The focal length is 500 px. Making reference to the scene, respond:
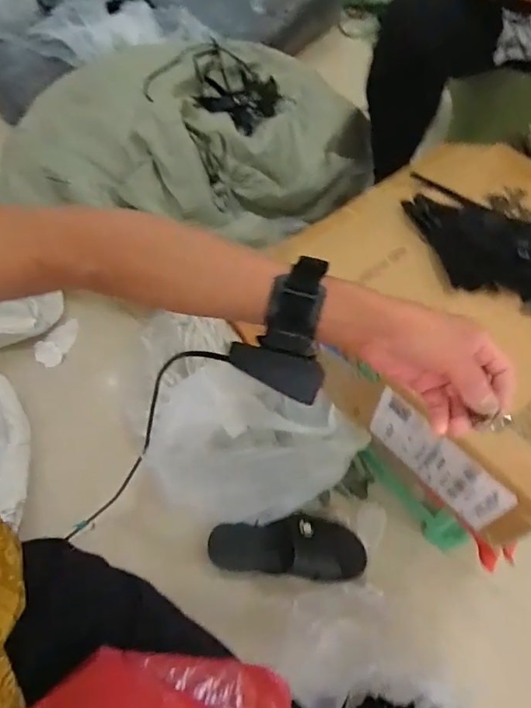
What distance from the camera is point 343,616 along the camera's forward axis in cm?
62.9

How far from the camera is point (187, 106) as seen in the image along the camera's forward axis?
2.821ft

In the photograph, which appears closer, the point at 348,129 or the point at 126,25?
the point at 348,129

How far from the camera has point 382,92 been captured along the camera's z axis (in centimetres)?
88.0

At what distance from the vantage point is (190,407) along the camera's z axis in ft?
2.366

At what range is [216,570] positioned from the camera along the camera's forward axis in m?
0.716

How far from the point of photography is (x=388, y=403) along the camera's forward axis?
0.496 meters

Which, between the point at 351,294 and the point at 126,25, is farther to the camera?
the point at 126,25

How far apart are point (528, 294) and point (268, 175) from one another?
549 mm

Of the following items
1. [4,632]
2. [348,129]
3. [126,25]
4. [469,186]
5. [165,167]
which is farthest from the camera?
[126,25]

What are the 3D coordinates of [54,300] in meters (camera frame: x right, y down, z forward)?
(-0.368, -0.091, 0.898)

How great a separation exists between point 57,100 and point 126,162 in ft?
0.765

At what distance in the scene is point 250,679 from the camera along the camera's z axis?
1.177 feet

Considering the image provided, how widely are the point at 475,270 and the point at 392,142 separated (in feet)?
1.681

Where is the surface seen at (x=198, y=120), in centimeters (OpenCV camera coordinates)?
(-11.1, -39.4, 87.5)

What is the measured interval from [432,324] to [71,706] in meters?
0.357

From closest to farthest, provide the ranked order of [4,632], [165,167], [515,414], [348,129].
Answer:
[4,632] < [515,414] < [165,167] < [348,129]

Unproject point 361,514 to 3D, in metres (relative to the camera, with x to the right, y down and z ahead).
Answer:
(0.146, 0.243, 0.741)

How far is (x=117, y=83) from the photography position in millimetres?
1003

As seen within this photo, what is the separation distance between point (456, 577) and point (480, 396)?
50.6cm

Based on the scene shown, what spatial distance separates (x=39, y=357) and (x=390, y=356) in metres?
0.714

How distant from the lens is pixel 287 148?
0.914 metres
